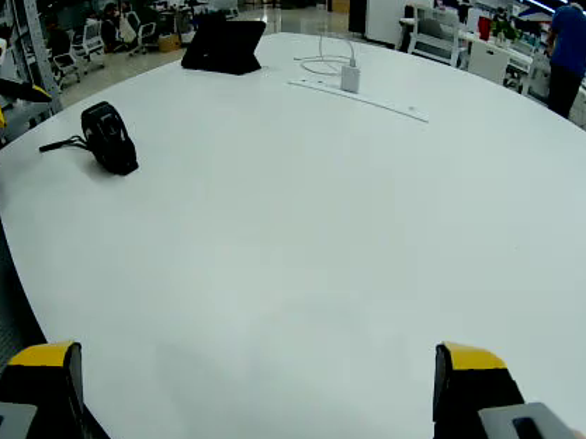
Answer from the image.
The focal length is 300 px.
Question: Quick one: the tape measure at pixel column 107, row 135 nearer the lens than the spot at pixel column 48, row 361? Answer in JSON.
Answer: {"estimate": false}

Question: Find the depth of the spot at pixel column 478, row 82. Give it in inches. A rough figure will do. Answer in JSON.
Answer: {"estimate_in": 30}

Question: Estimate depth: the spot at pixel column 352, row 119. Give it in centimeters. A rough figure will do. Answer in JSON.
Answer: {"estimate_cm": 46}

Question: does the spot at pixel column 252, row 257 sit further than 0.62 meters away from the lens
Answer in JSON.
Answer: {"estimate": false}

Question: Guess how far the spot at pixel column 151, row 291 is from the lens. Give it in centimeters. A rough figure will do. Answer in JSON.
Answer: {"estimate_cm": 22}

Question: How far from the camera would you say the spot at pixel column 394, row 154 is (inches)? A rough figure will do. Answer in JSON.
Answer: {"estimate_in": 15}

